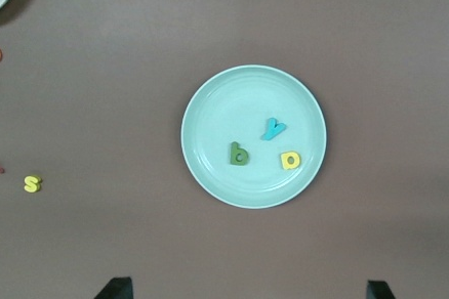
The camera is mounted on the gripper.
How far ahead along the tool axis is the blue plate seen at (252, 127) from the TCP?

That'd be 15.9 in.

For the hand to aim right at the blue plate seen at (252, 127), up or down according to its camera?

Up.

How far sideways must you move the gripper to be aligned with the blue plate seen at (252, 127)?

About 0.9 in left.

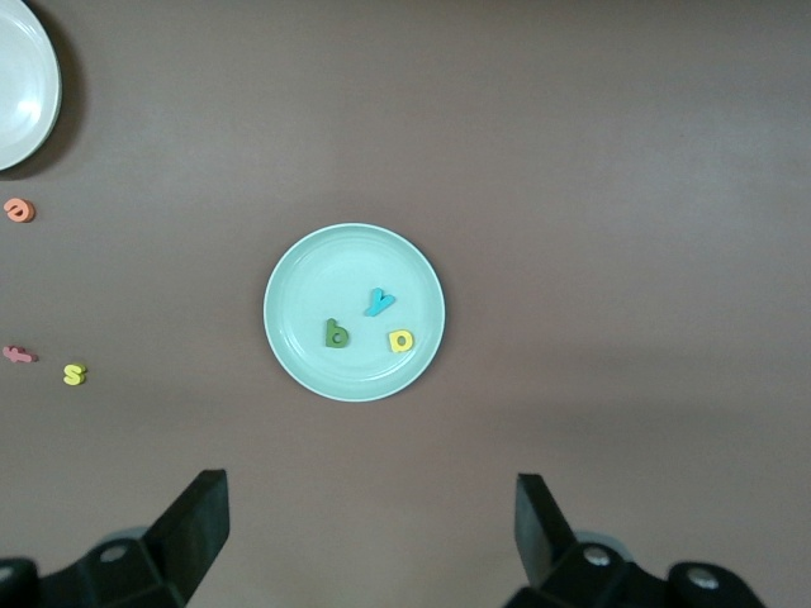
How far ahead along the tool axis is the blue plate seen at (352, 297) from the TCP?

That'd be 15.6 in.

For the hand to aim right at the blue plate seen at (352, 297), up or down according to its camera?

Up.

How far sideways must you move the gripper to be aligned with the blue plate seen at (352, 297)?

About 1.9 in left.

